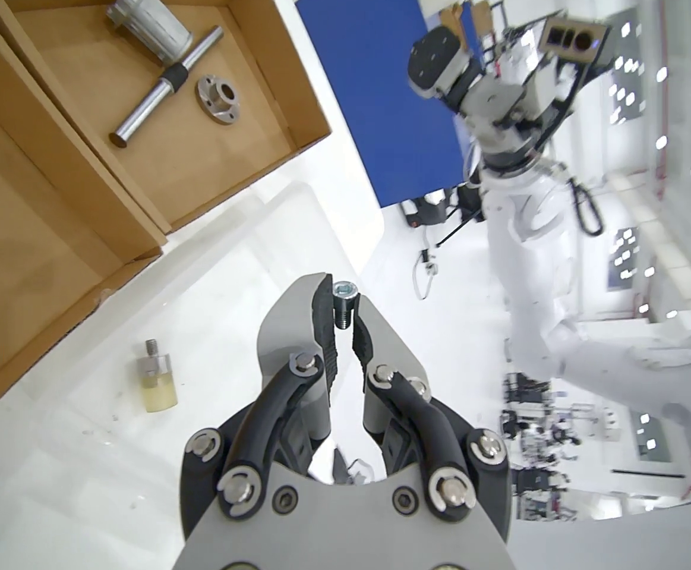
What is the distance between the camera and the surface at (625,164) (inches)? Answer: Approximately 211.3 in.
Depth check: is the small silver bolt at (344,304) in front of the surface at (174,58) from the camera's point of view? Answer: yep
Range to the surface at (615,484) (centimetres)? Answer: 411.7 cm from the camera.
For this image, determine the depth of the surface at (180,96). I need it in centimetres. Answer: The surface at (180,96) sits about 30.7 cm away.
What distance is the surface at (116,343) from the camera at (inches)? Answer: I'd say 8.9 in.
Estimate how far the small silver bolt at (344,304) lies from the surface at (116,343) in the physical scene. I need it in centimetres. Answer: It's about 21.7 cm.
